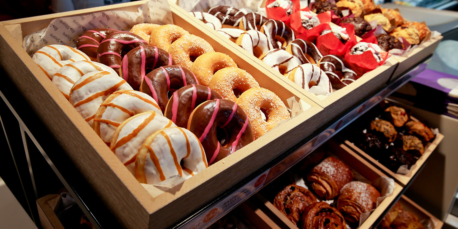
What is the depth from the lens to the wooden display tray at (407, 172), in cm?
104.5
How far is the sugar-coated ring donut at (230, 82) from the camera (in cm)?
84.2
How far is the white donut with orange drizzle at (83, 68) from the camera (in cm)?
75.7
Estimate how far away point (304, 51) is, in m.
0.993
